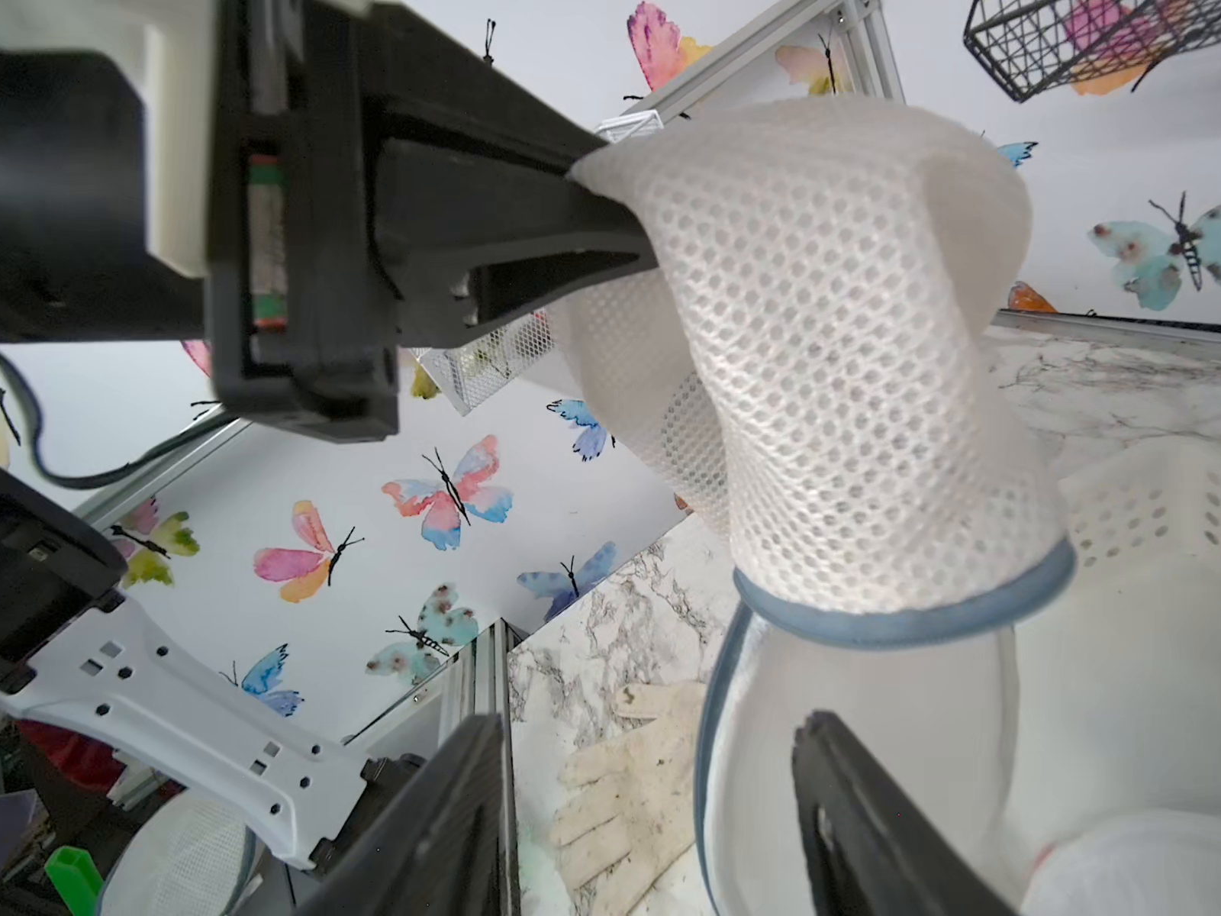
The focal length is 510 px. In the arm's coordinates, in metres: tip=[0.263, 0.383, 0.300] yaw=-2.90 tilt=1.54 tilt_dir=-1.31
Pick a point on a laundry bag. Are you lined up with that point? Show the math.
Laundry bag: at (834, 356)
Where the gripper would land if lowered straight down: below the image
Gap right in the image ≈ 0.059 m
Gap up in the image ≈ 0.023 m
Image right, in the arm's axes = (cos(yaw), sin(yaw)) = (cos(-2.90), sin(-2.90)) = (-0.971, -0.239)
Image up, in the arm's axes = (-sin(yaw), cos(yaw)) = (0.239, -0.971)
Move = gap right * image right + gap up * image up = 0.059 * (-0.971, -0.239) + 0.023 * (0.239, -0.971) = (-0.052, -0.036) m
New position = tip + move = (0.263, 0.383) + (-0.052, -0.036) = (0.211, 0.347) m
Distance to move = sqrt((-0.052)^2 + (-0.036)^2) = 0.063 m
Lined up (within 0.02 m)? 0.063 >= 0.02, so no
